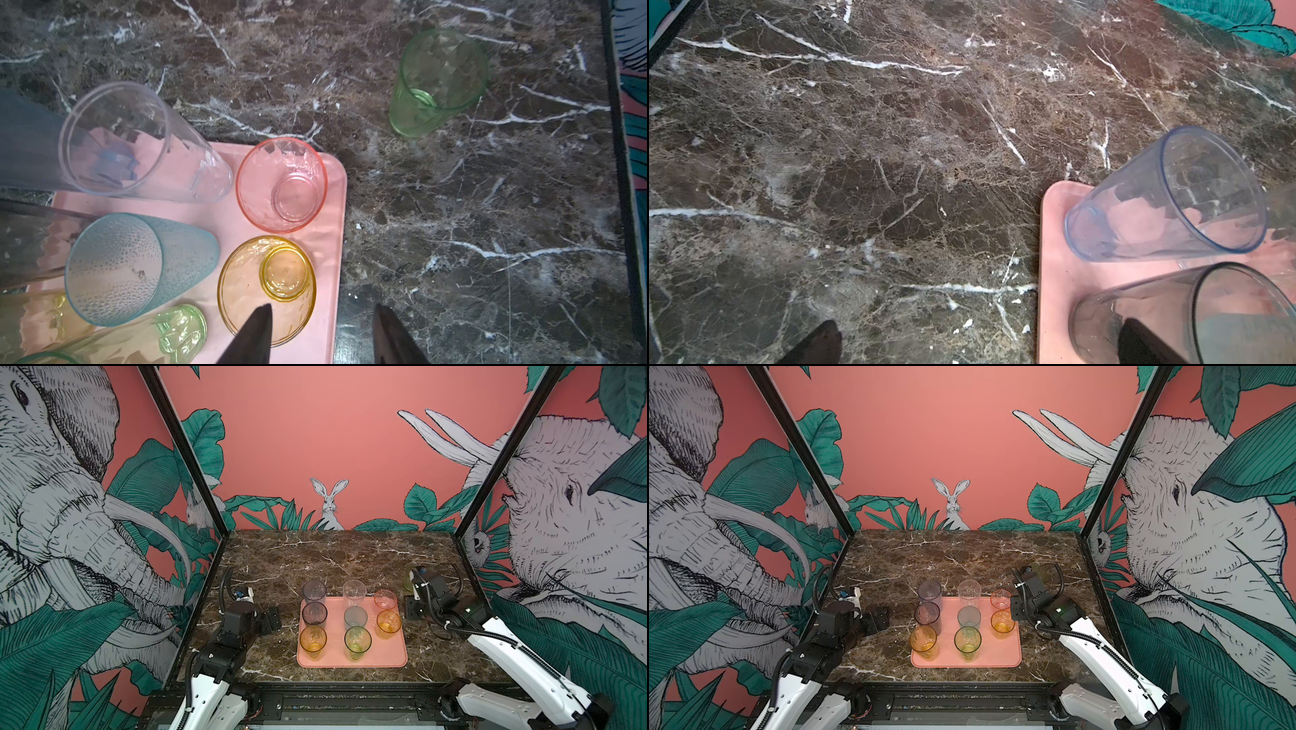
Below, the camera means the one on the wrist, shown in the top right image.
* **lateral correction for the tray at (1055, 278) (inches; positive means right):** +3.2
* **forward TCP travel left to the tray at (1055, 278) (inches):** 5.7
